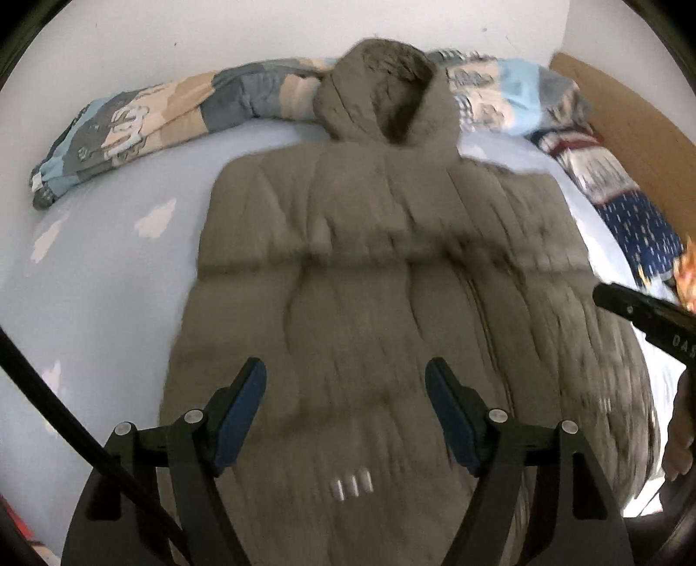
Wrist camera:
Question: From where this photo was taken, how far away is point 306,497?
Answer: About 12 centimetres from the camera.

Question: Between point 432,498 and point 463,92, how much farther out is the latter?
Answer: That's about 34 centimetres.

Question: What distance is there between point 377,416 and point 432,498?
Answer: Approximately 6 centimetres.

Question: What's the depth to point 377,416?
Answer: The depth is 14 centimetres.

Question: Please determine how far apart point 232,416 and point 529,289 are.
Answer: ~25 centimetres

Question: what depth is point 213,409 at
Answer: It's roughly 7 centimetres from the lens.

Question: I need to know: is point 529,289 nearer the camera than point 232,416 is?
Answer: No.

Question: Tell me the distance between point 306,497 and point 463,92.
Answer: About 74 centimetres.

